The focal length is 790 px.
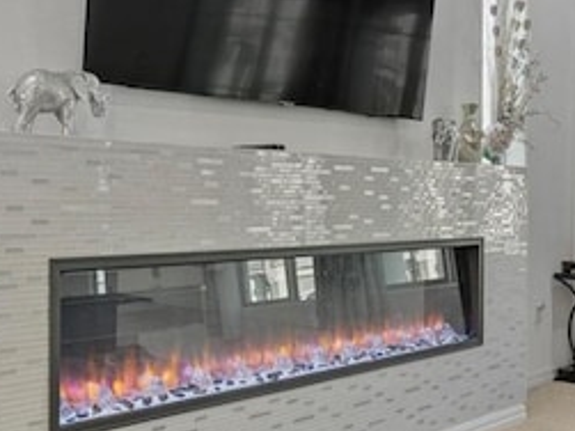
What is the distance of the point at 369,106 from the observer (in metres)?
3.28

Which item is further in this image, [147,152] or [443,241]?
[443,241]

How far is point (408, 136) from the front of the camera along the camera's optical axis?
3.60 meters

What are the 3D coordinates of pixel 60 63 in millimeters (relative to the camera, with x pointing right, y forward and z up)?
(-683, 2290, 458)

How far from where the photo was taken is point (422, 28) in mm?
3470

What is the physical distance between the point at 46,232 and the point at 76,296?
0.23 m

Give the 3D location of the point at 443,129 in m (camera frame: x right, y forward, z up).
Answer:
(0.69, 3.56, 0.39)

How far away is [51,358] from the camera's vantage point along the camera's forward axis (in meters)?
2.00

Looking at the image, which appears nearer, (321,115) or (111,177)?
(111,177)

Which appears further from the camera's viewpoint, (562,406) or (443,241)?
(562,406)

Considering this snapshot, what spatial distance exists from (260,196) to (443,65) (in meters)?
1.66

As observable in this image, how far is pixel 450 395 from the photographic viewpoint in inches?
130

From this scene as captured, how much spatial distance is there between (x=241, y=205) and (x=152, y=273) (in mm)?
356

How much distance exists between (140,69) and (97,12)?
225 mm

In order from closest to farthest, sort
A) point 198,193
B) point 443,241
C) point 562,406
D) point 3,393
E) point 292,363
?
point 3,393 → point 198,193 → point 292,363 → point 443,241 → point 562,406

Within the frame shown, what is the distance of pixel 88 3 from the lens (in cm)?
228

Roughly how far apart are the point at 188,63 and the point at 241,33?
25cm

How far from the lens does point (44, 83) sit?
201 cm

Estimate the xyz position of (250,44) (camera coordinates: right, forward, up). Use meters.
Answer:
(-0.13, 2.72, 0.60)

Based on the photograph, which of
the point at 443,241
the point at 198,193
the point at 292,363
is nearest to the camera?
the point at 198,193

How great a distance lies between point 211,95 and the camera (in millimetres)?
2638

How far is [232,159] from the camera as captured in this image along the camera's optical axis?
7.93 feet

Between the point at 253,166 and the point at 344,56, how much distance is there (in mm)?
862
